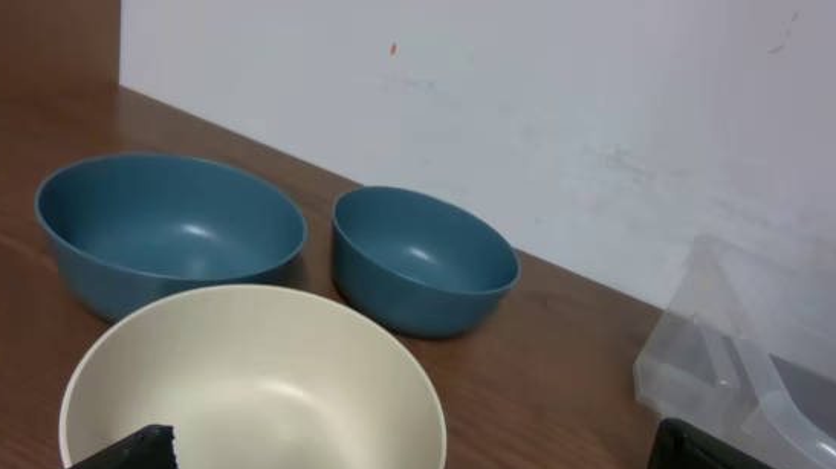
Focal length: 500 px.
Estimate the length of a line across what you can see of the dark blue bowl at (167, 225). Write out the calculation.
Physical size ≈ 15.9 cm
Opposite edges: (52, 251), (286, 198)
Size in the image = √((286 - 52)² + (251 - 198)²) = 240 px
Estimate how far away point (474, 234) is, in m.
0.47
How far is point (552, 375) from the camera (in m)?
0.42
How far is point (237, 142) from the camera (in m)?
0.62
